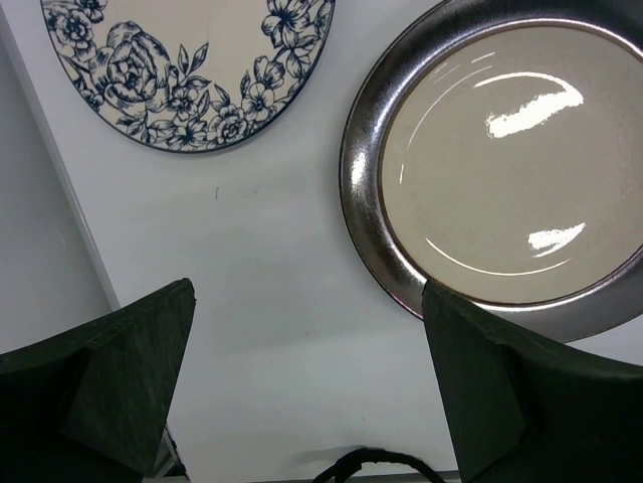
In this photo, does point (381, 459) lie less than 80 cm from the point the shot was taken from?
=> yes
I need to know: is point (243, 139) nearer the camera than point (48, 112) is?
=> yes
Could you figure out which of point (573, 422) and point (263, 223) is farther away?
=> Probably point (263, 223).
For this image, is point (248, 383) less than 80 cm away from the camera?
=> yes
How far does point (605, 191) lie from the point of view of this shot? Measure in centimeters.
=> Close to 25.2 cm.
